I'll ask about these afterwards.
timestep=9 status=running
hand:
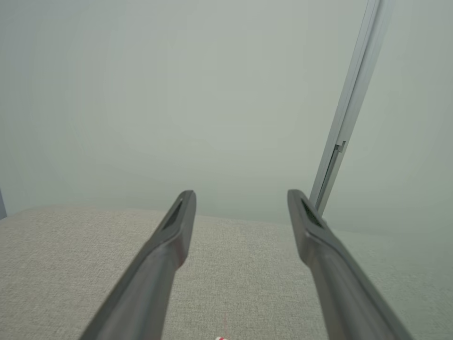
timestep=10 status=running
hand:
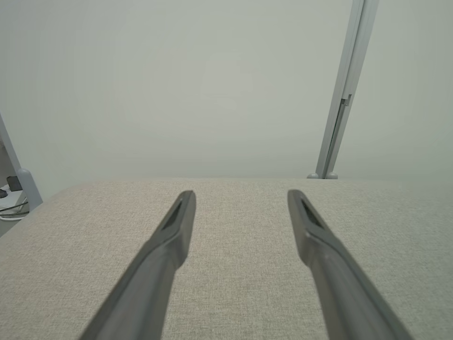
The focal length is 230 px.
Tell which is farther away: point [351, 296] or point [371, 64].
Point [371, 64]
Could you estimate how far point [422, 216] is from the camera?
346 millimetres
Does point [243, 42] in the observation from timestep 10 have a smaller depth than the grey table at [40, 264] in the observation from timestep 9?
Nope
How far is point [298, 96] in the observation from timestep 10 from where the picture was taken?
684 millimetres
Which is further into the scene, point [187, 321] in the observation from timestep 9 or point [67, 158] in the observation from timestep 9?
Point [67, 158] in the observation from timestep 9
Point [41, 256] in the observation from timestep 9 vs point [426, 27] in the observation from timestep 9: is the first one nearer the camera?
Yep
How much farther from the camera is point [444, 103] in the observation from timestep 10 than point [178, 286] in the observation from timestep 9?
405 millimetres
